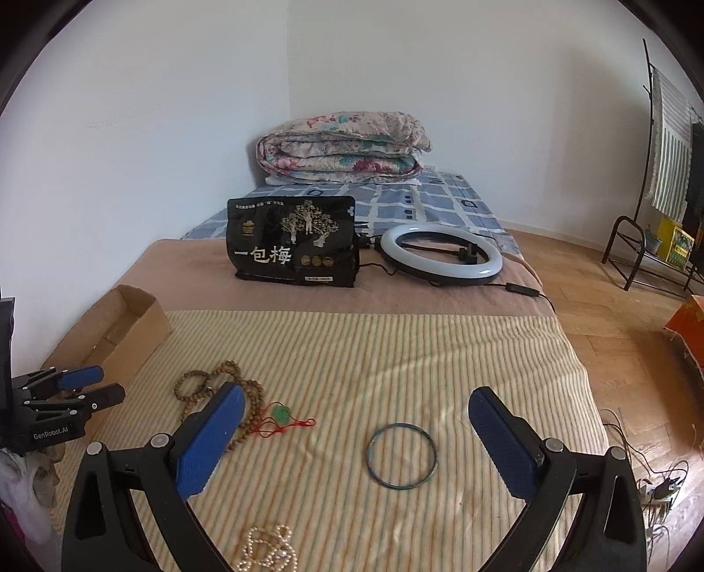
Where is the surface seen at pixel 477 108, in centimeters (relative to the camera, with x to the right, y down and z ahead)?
(69.5, -111.1, 110.3)

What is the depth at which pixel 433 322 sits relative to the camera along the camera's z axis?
373 mm

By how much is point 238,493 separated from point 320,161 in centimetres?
116.2

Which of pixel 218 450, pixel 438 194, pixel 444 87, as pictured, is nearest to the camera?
pixel 218 450

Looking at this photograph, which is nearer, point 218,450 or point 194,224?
point 218,450

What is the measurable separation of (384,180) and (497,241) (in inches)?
24.59

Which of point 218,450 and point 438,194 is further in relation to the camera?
point 438,194

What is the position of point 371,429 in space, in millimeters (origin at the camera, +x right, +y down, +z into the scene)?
(18, 126, 254)

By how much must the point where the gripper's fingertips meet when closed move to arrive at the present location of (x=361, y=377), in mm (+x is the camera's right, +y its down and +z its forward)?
(7, 47, 175)

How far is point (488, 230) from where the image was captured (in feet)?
2.27

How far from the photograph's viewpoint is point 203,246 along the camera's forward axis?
60.5cm

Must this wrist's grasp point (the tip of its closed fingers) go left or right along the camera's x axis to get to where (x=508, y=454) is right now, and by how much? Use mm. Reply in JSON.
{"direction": "right", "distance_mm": 49}

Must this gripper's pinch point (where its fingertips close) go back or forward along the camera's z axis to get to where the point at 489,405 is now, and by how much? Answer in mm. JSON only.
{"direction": "back", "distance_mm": 43}

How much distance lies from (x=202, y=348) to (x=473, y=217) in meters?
0.83

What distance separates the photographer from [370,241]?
56.1 centimetres

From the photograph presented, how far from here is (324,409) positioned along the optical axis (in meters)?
0.27

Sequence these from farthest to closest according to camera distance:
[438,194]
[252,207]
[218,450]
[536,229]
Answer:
[536,229] → [438,194] → [252,207] → [218,450]

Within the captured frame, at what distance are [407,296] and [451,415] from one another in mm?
217

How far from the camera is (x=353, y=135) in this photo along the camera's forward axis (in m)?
0.94

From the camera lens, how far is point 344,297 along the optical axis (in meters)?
0.43

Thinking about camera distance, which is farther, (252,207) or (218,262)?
(218,262)

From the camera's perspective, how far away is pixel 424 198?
0.90 meters

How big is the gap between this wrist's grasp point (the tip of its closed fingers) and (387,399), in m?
0.17

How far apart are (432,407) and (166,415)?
0.32 metres

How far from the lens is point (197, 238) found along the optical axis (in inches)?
27.60

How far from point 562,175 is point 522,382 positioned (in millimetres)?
1709

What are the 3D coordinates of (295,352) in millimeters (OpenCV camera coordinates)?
(-75, 61, 338)
